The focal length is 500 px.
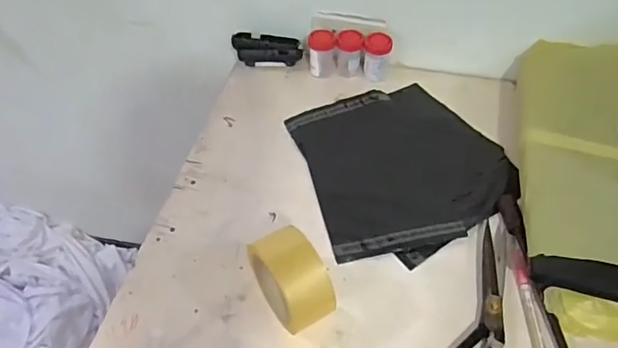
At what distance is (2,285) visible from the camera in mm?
1377

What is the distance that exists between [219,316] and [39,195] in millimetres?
1252

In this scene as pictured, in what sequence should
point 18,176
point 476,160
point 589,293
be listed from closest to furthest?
point 589,293
point 476,160
point 18,176

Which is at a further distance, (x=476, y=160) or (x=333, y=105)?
(x=333, y=105)

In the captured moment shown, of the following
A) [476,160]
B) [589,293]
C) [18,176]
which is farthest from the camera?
[18,176]

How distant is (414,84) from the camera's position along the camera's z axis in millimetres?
821

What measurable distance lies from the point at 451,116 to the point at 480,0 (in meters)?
0.195

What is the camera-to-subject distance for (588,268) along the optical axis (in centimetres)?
53.2

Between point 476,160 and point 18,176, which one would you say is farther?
point 18,176

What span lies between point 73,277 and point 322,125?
3.441 ft

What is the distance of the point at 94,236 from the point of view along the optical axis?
1594 mm

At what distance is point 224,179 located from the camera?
677 millimetres

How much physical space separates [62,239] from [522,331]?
136.1 centimetres

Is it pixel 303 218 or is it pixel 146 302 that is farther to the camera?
pixel 303 218

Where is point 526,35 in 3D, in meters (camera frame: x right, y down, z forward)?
(0.341, -0.216, 0.786)

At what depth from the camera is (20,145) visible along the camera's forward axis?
1509 mm

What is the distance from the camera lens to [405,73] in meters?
0.842

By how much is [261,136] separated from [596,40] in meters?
0.524

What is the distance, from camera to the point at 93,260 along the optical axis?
149.5 cm

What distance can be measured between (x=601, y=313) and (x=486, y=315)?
4.68 inches

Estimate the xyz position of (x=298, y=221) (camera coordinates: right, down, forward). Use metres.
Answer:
(-0.013, 0.061, 0.640)

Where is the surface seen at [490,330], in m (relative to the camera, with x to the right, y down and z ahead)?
(0.192, 0.166, 0.532)

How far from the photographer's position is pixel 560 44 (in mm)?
745
